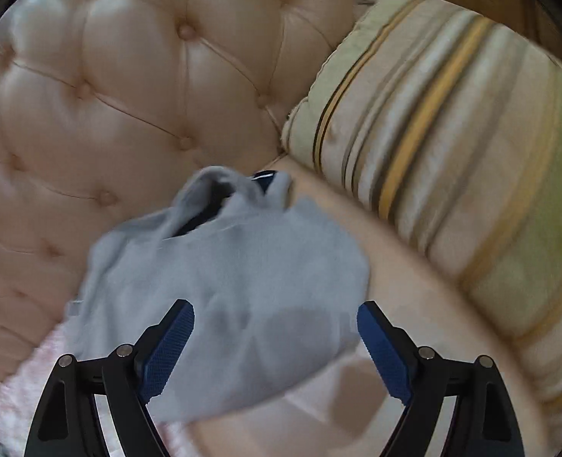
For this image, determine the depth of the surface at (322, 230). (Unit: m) 0.206
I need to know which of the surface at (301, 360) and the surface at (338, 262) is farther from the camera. surface at (338, 262)
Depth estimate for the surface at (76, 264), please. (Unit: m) 0.238
